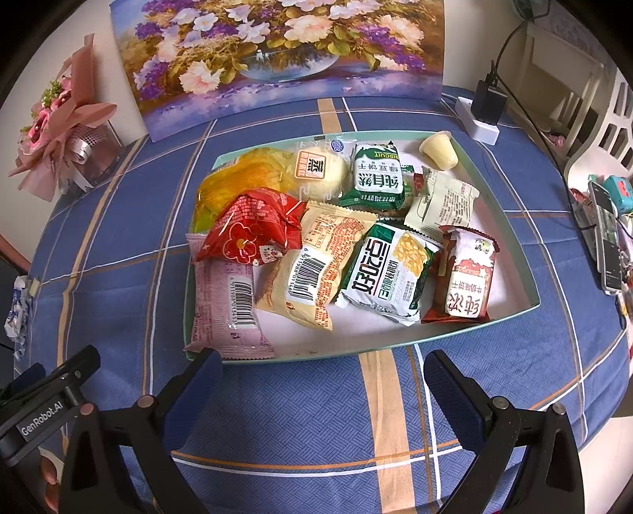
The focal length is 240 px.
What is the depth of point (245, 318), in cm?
16.1
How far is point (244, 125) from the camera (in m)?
0.33
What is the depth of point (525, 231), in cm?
20.5
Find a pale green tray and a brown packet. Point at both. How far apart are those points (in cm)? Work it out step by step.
Pale green tray: at (513, 245), depth ≈ 17.4 cm
Brown packet: at (302, 282), depth ≈ 16.3 cm
Offset in the image plane ≈ 19.7 cm
Depth offset = 17.4 - 16.3 = 1.1 cm
Straight-line distance = sqrt(offset in the image plane^2 + depth offset^2) = sqrt(19.7^2 + 1.1^2) = 19.7 cm
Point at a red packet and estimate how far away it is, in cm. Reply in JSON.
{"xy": [260, 225], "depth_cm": 15.5}
